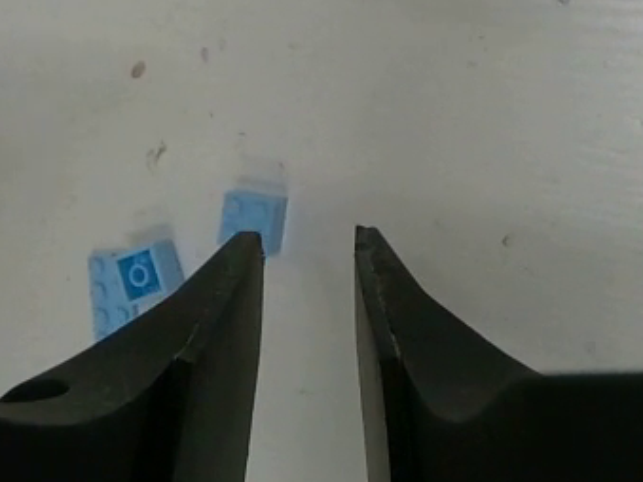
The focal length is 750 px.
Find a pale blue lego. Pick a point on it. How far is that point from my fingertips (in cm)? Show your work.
Where the fingertips would meet: pixel (307, 246), depth: about 14.9 cm
Pale blue lego: pixel (251, 211), depth: about 21.2 cm
Ahead = object depth - fingertip depth = 21.2 - 14.9 = 6.3 cm
Right of the fingertips: about -1.8 cm
Down from the fingertips: about -0.2 cm
Total distance = sqrt(ahead^2 + right^2 + down^2) = sqrt(6.3^2 + (-1.8)^2 + (-0.2)^2) = 6.6 cm
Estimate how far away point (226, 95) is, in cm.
22.4
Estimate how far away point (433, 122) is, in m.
0.20
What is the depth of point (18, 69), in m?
0.25
